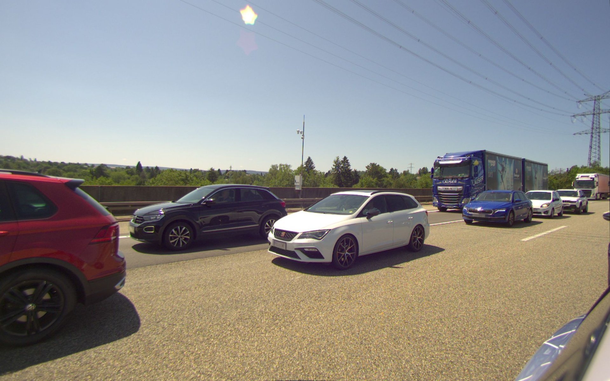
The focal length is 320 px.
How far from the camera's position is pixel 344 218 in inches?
234

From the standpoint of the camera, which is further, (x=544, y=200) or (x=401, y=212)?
(x=544, y=200)

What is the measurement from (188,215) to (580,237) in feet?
37.7

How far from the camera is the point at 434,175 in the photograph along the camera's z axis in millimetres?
20976

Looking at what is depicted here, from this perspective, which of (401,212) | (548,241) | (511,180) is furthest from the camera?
(511,180)

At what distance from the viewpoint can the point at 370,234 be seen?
6239mm

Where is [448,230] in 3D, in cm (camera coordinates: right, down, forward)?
(517, 148, 1104)

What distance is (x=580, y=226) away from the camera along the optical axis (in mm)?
12544

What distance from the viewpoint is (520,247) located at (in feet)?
26.6

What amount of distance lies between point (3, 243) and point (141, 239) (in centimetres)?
445

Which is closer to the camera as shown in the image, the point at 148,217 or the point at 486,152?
the point at 148,217

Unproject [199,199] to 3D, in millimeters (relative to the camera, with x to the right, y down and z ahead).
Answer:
(-2536, 313, 7871)

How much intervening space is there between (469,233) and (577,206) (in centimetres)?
1465

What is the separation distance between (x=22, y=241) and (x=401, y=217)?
20.9 feet

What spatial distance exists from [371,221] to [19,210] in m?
5.28

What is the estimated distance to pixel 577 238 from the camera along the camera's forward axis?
953cm

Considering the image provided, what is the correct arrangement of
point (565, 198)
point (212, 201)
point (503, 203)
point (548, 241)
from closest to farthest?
1. point (212, 201)
2. point (548, 241)
3. point (503, 203)
4. point (565, 198)

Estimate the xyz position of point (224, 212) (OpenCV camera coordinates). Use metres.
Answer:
(-1.95, 0.63, 7.98)

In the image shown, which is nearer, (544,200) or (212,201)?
(212,201)

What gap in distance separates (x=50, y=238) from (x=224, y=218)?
4986 millimetres

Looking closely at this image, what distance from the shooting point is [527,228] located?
39.4 feet

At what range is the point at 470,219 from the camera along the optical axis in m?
13.6

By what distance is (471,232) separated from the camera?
10.7 m
